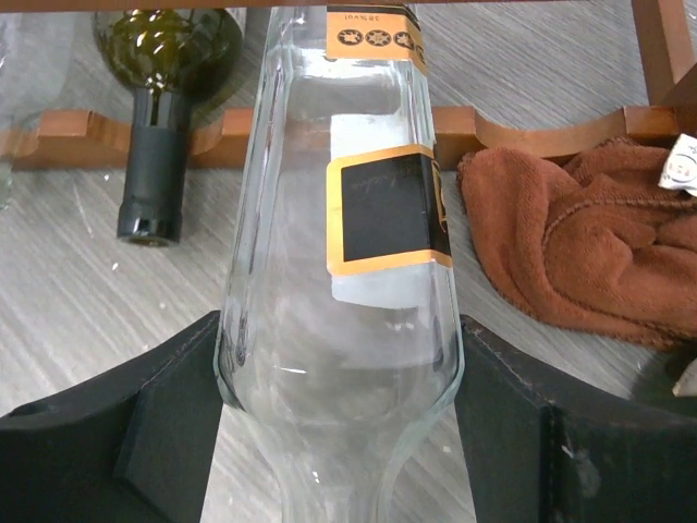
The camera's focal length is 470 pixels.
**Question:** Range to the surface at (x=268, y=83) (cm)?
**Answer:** 16.7

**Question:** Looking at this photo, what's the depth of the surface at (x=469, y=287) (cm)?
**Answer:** 24.1

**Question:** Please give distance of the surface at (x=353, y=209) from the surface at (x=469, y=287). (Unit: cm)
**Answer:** 12.4

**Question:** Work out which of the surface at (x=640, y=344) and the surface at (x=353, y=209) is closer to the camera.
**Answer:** surface at (x=353, y=209)

